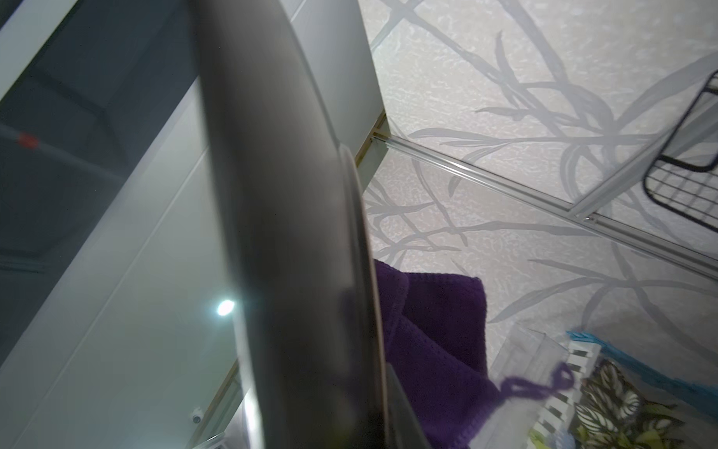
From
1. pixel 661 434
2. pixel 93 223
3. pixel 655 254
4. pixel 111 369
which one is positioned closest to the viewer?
pixel 661 434

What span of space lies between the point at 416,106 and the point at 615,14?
1.302 ft

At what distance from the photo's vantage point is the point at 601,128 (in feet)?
1.524

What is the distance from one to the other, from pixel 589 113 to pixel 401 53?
0.365m

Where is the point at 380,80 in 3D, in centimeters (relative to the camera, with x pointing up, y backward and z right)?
(34.7, -67.9, 5.5)

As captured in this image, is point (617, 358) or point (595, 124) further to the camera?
point (617, 358)

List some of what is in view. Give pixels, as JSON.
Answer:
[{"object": "cloth", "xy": [433, 331]}, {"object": "plate", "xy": [287, 230]}]

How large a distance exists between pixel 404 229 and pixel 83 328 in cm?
168.6

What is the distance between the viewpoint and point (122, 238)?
1.304 m

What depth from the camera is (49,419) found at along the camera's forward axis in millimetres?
1320

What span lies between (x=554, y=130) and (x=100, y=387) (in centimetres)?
235.1

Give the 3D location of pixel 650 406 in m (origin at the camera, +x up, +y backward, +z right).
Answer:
(-0.270, -0.427, 0.463)

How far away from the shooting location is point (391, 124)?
2.726 feet

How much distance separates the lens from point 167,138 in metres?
1.301

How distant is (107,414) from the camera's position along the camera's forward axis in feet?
5.168

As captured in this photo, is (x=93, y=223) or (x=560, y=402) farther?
(x=93, y=223)

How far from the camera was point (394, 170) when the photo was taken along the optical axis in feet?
2.910

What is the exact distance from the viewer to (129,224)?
130.9cm
